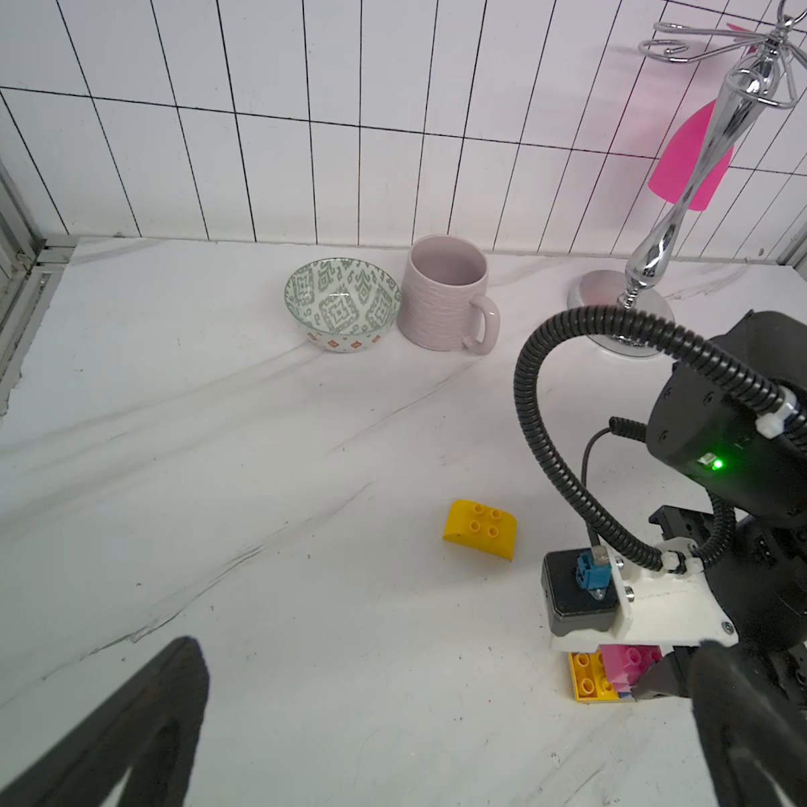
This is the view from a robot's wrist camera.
Q1. Compute the distance along the gripper's forward axis from the finger tips to the yellow lego brick at <481, 528>. Answer in cm.
A1. 23.8 centimetres

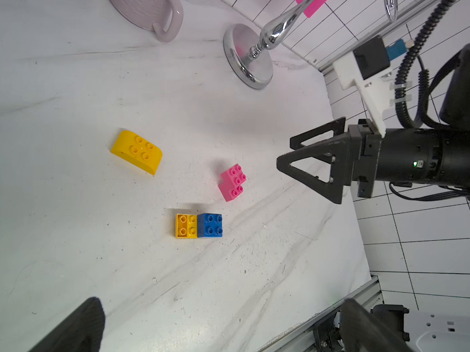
Q2. Compute the distance along the gripper's forward axis from the finger tips to the yellow lego brick at <139, 151>. Answer in cm.
A2. 22.1 centimetres

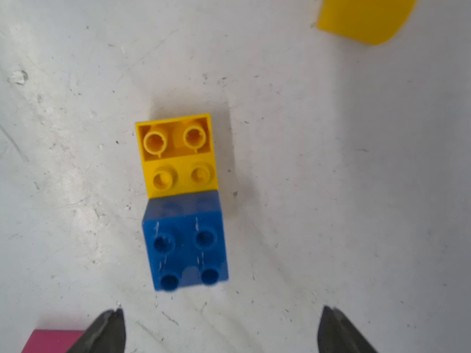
Q3. Compute the distance along the gripper's forward axis from the finger tips to the yellow brick at <176, 141>. Answer in cm.
A3. 5.5 centimetres

